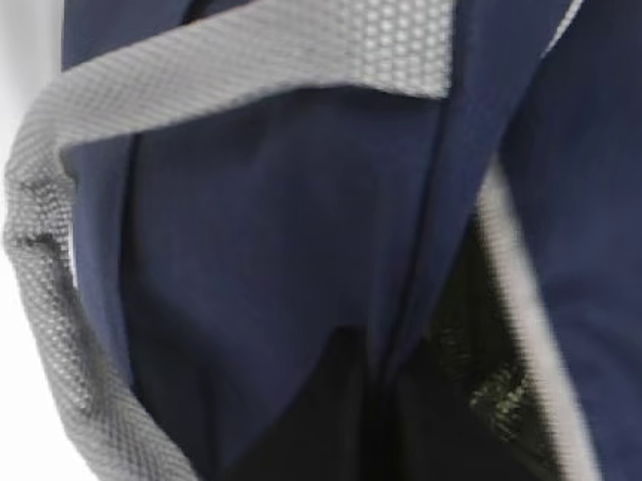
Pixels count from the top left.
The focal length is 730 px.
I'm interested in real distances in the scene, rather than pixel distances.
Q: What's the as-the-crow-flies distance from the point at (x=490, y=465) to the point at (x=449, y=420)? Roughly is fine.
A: 1 cm
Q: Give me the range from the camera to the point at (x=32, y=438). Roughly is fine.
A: 31 cm
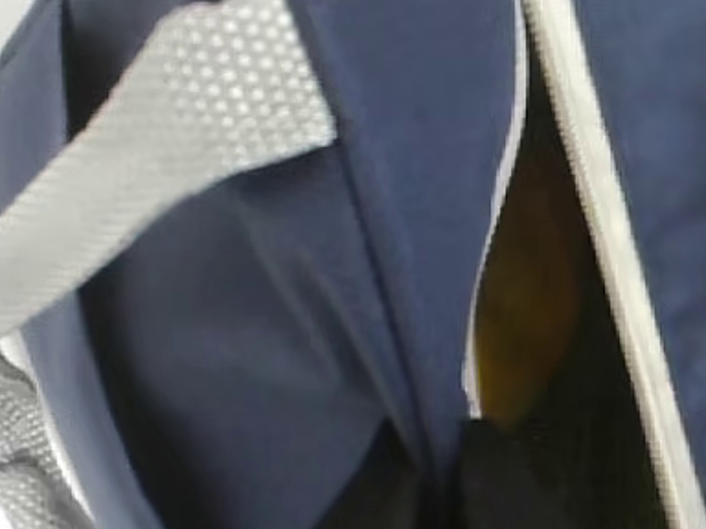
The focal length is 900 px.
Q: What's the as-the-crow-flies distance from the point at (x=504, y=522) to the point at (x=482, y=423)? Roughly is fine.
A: 3 cm
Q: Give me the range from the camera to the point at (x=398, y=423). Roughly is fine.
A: 10 cm
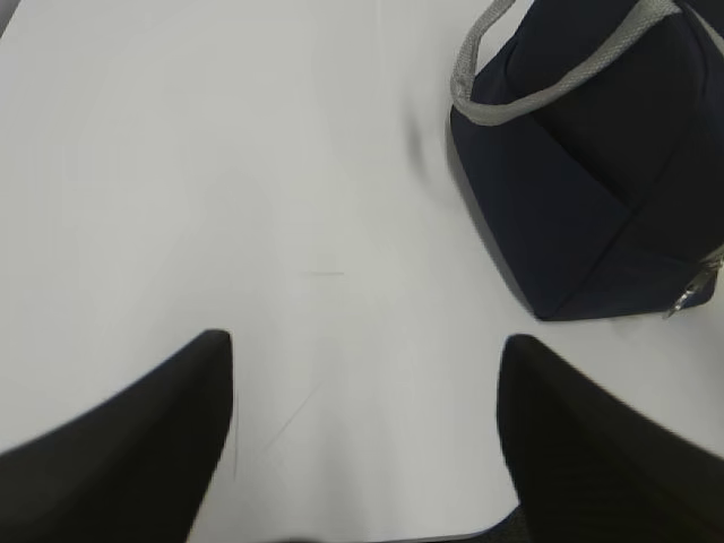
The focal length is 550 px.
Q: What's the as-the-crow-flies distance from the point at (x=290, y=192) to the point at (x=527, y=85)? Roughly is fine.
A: 21 cm
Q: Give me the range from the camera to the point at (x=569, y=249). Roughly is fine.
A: 37 cm
